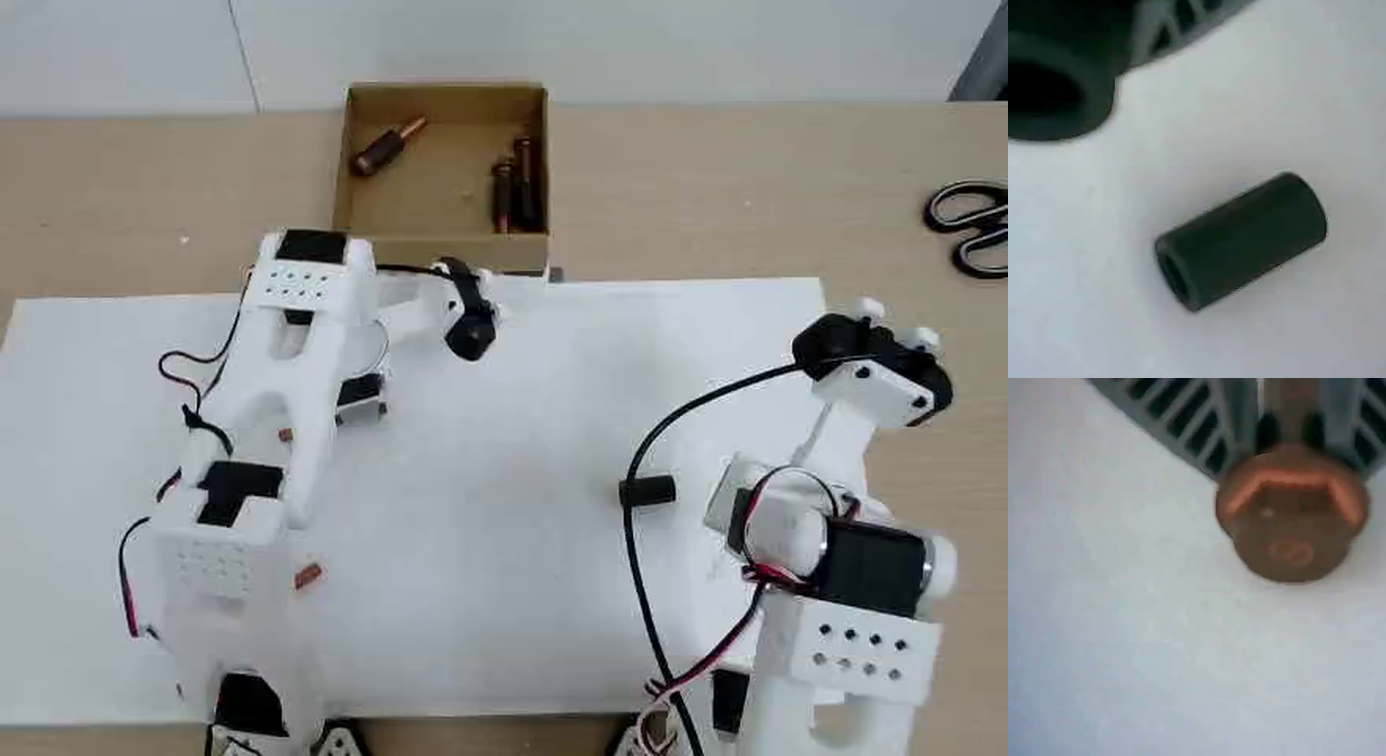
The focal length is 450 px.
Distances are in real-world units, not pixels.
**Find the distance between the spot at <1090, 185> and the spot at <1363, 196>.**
0.141 m.

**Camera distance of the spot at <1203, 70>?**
0.230 m.

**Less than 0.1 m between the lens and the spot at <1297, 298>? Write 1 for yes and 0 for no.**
0

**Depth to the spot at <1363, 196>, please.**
0.220 m.

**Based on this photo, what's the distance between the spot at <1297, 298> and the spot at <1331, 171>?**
0.067 m.

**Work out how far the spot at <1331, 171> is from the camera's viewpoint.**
0.222 m.

